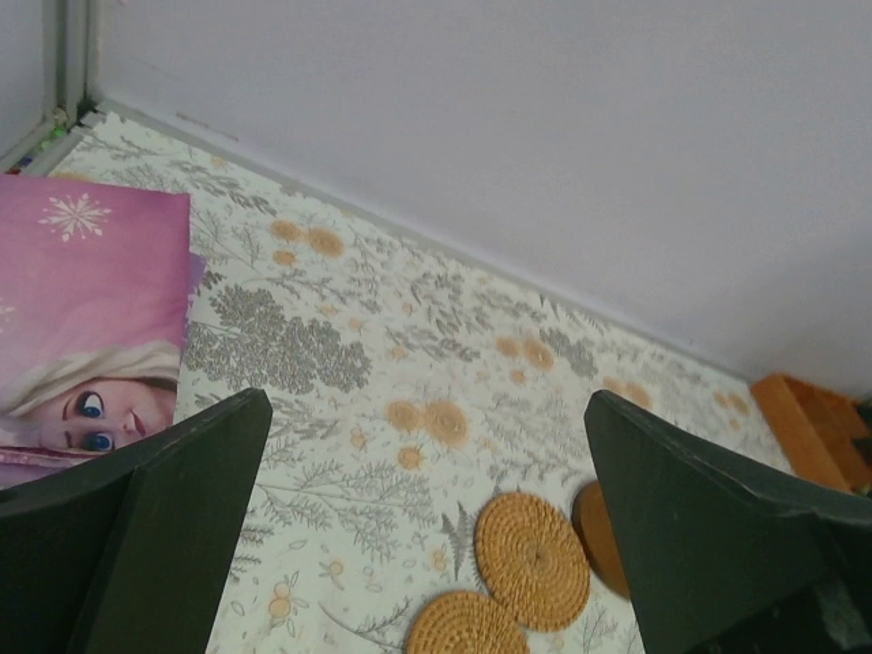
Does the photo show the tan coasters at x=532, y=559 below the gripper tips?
Yes.
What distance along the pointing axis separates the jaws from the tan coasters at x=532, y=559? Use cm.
4.8 centimetres more.
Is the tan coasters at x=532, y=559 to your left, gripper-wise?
no
